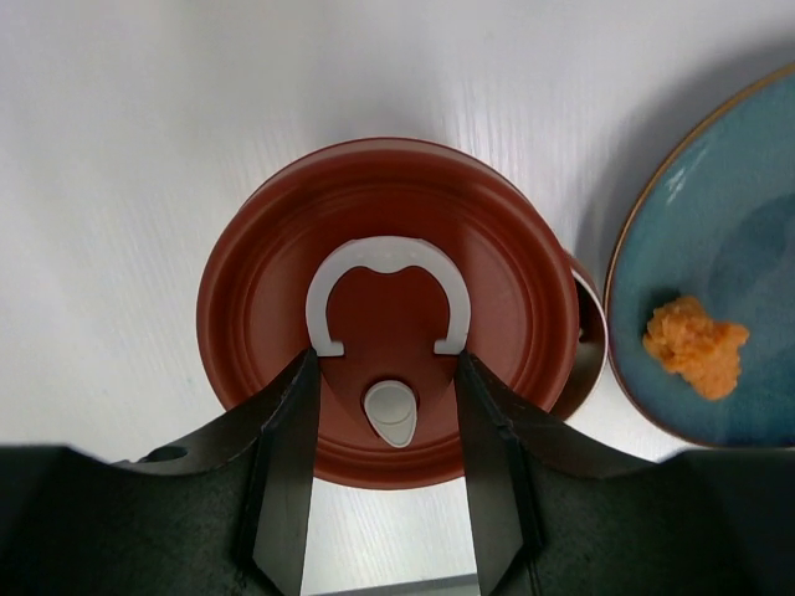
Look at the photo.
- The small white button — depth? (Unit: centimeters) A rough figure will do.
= 15
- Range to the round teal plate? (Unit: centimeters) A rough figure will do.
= 25
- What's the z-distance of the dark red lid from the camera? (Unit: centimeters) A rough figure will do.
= 13
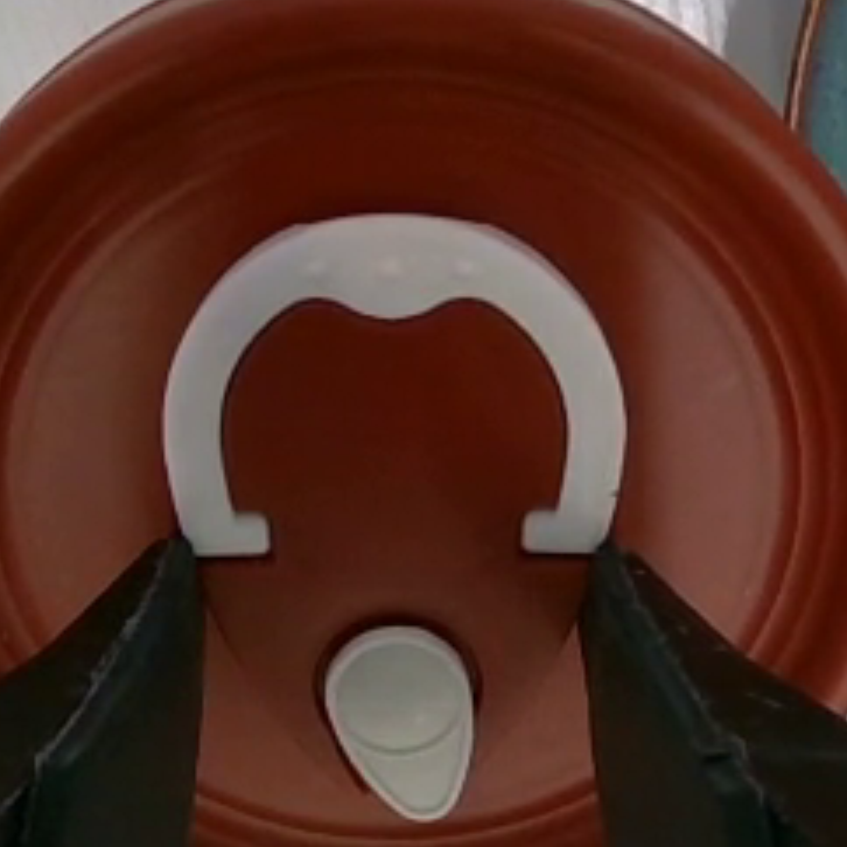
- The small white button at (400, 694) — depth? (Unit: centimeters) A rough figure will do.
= 15
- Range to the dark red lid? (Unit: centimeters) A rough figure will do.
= 13
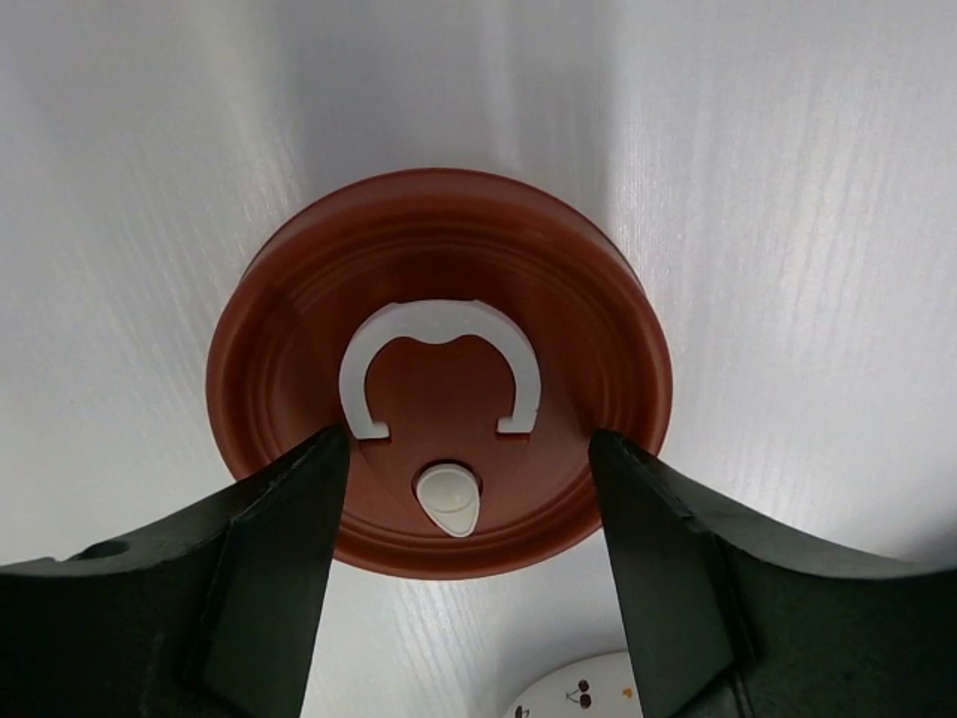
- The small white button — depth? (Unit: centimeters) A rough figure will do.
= 15
